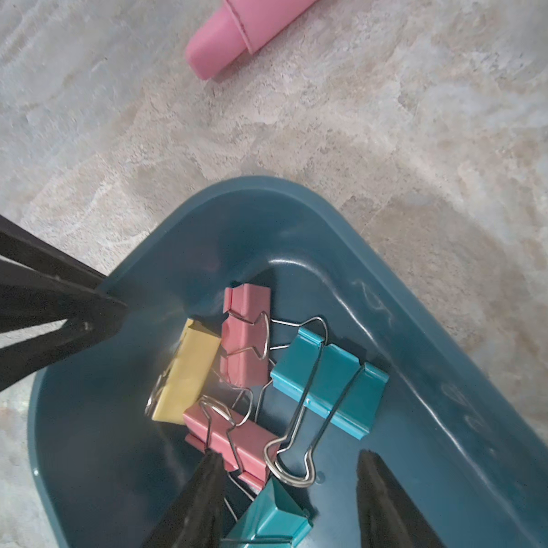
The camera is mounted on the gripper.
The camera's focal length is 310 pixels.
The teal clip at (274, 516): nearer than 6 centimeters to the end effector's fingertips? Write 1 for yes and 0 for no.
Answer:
0
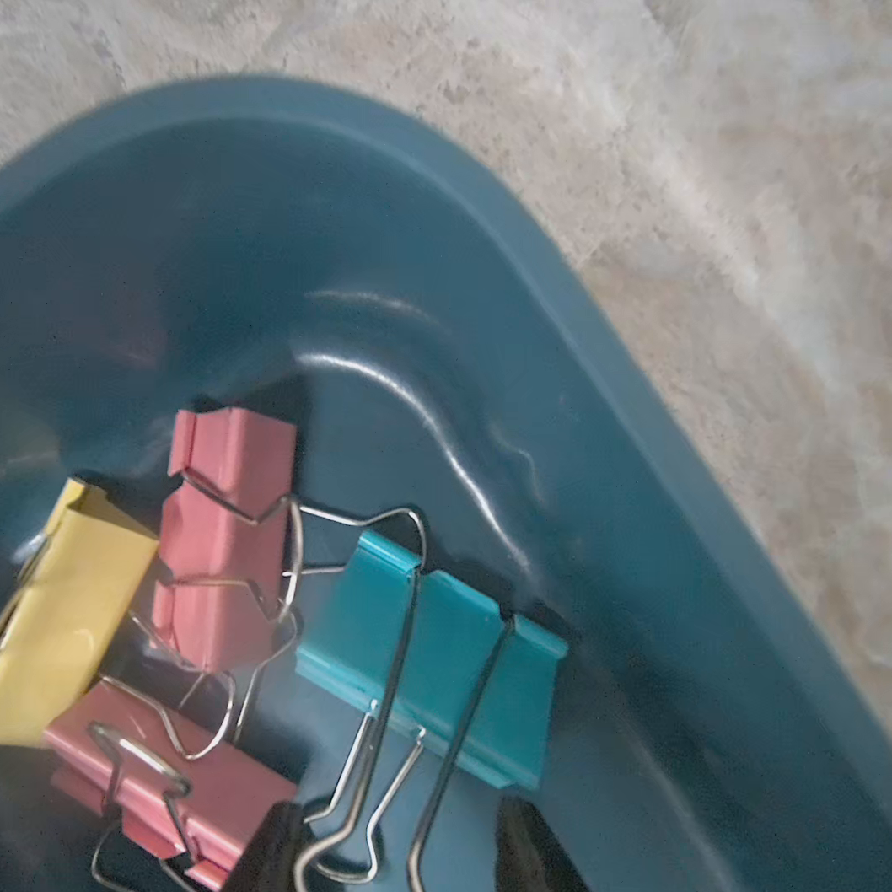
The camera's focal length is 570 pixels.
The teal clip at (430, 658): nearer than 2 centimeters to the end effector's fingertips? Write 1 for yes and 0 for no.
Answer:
0
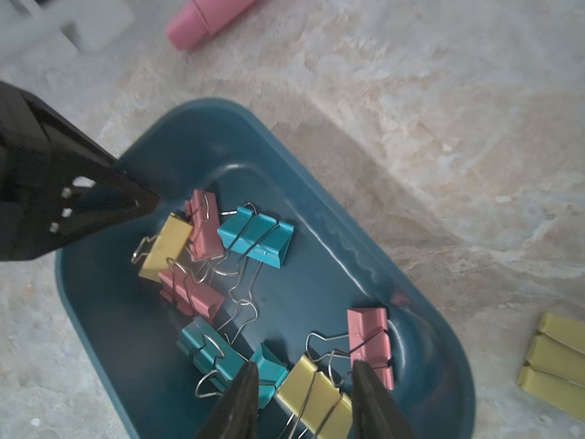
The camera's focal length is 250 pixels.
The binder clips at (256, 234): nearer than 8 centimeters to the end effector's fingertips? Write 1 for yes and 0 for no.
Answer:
0
